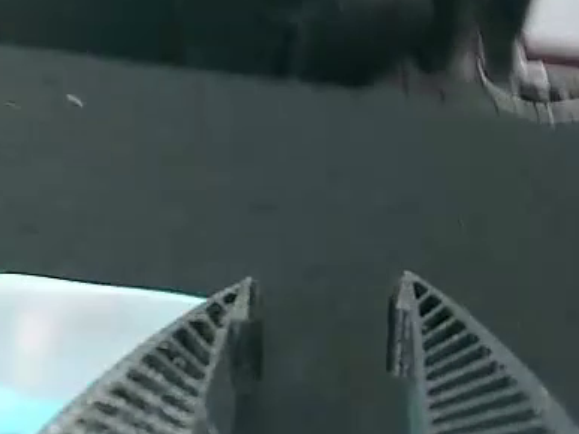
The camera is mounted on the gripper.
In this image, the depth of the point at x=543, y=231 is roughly 36.0 cm.
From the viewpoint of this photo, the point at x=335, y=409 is 30.3 cm away.
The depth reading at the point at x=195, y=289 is 34.4 cm.
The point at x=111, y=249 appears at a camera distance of 36.3 cm.
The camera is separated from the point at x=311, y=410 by 30.3 cm.
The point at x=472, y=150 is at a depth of 40.1 cm.
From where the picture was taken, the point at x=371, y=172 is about 39.2 cm away.
